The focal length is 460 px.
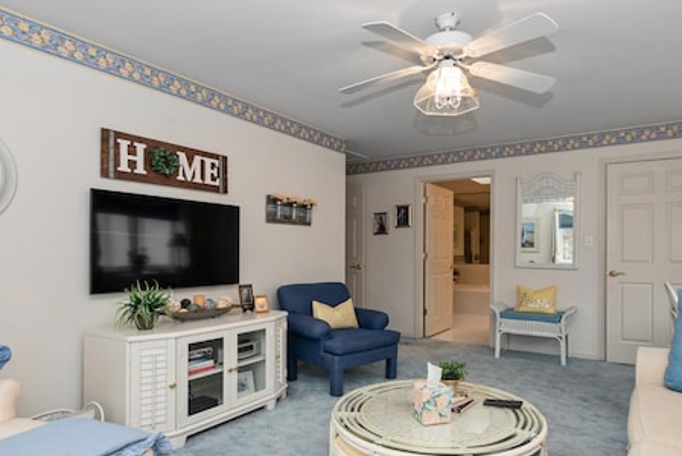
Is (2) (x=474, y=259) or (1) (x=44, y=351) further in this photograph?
(2) (x=474, y=259)

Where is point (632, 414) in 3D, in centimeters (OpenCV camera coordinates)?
(133, 85, 198)

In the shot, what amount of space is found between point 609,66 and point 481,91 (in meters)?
0.89

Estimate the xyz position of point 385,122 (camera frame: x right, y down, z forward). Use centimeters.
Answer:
(44, -100, 442)

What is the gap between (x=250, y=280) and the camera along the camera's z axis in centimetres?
397

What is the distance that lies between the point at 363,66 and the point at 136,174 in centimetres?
166

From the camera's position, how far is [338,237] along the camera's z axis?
5.01 metres

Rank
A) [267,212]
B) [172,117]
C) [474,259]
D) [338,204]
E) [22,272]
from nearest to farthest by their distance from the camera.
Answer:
[22,272] < [172,117] < [267,212] < [338,204] < [474,259]

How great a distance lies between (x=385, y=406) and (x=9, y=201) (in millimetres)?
2251

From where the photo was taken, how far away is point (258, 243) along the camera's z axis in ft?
13.3

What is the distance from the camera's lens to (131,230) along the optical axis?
10.1ft

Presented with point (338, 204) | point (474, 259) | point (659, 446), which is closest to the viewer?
point (659, 446)

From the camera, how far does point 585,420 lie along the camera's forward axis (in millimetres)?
2923

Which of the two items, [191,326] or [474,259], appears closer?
[191,326]

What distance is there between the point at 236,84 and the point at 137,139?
84 centimetres

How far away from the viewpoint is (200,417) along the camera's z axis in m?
2.83

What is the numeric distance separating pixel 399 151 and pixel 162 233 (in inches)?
128

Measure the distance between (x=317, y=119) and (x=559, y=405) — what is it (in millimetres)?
3161

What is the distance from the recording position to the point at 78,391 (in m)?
2.82

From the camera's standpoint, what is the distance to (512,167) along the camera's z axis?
5207 millimetres

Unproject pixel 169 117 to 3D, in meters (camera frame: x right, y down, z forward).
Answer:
(-1.20, -0.77, 3.40)

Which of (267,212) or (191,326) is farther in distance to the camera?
(267,212)

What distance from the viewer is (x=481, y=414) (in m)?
1.97
